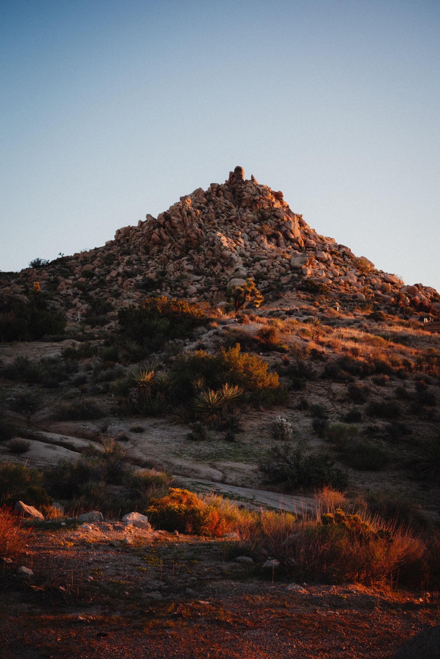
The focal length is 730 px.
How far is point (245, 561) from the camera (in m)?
5.468
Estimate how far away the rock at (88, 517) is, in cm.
770.0
